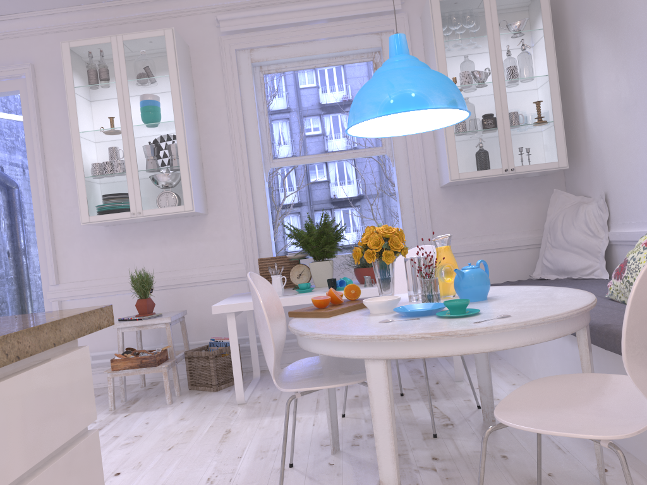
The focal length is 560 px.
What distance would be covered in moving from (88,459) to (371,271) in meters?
2.63

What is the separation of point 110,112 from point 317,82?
1.58m

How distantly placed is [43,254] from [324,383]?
3.36 metres

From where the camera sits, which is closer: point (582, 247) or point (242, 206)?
point (582, 247)

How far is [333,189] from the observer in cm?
765

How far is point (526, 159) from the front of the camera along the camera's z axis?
3870 mm

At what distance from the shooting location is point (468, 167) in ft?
12.7

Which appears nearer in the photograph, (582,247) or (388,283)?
(388,283)

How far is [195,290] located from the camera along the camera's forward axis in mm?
4349

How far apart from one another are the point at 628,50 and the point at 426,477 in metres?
2.61

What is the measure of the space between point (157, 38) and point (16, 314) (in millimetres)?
2899

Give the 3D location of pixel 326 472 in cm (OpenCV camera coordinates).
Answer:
(1, 93, 225)

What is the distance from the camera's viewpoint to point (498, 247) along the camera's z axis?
4250 mm

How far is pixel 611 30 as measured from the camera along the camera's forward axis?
10.9ft

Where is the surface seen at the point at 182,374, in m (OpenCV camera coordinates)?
(-1.09, 1.01, 4.31)

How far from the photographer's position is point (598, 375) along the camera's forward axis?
1.62 metres

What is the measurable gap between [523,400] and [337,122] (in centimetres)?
327

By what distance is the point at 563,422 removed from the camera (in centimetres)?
132

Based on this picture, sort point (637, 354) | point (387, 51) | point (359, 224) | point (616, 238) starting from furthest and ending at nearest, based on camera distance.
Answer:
point (359, 224)
point (387, 51)
point (616, 238)
point (637, 354)

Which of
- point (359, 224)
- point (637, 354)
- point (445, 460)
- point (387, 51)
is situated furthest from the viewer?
point (359, 224)

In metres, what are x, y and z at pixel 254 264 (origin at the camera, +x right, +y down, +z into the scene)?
(-0.53, 0.17, 4.33)

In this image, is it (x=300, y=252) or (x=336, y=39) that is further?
(x=336, y=39)

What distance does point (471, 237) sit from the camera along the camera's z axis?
168 inches
